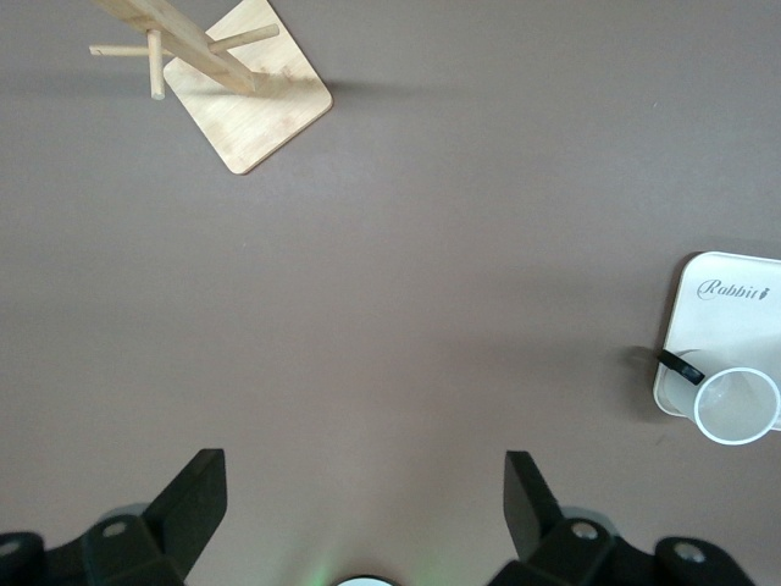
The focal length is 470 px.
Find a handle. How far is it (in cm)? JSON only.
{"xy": [668, 359], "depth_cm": 58.7}
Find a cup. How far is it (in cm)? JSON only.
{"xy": [734, 402], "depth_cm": 62.2}
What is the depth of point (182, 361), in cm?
66.7
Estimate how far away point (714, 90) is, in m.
0.565
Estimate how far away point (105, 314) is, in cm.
66.1
